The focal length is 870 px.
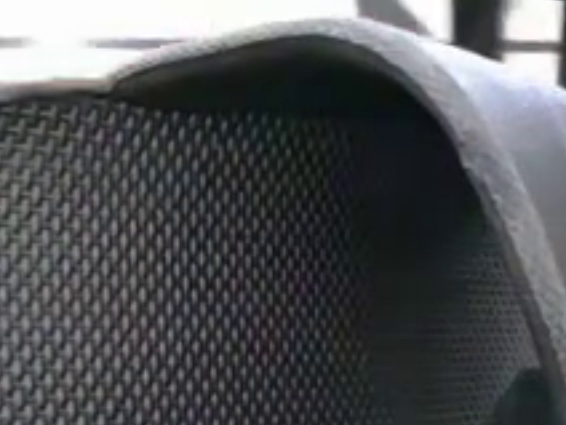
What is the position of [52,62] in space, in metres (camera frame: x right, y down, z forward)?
(-0.596, -0.402, 2.605)

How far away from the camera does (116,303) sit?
142 millimetres

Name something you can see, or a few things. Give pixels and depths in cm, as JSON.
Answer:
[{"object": "textured footbed", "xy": [52, 354], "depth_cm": 14.0}]

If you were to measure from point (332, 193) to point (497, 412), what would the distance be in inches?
2.57

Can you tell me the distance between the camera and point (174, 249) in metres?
0.14

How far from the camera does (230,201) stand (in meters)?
0.15

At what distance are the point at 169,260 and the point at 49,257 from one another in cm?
1.7

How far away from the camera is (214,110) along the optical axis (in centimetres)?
14.6

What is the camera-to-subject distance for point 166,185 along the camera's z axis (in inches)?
5.72

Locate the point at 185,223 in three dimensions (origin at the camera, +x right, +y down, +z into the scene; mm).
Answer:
(-14, 2, 145)

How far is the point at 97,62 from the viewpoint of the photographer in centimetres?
257.6

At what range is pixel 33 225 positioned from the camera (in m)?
0.14

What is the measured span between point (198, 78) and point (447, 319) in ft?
0.19

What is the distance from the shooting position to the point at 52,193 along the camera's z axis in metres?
0.14

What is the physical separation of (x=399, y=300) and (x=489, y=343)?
0.74 inches
